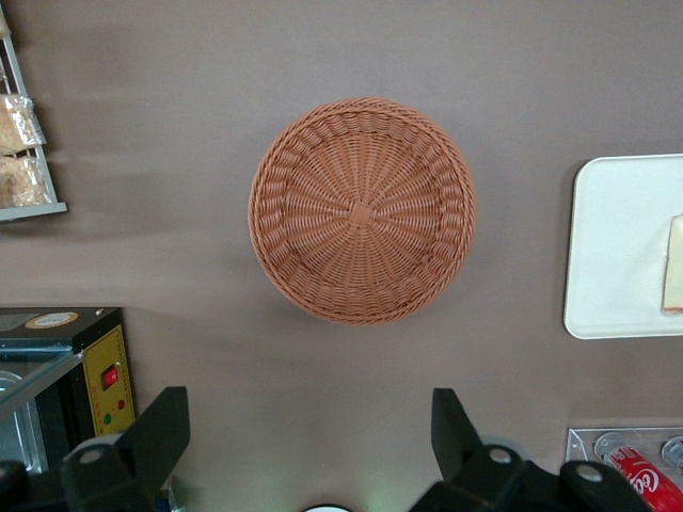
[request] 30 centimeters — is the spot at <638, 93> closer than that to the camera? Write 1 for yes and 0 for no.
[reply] 0
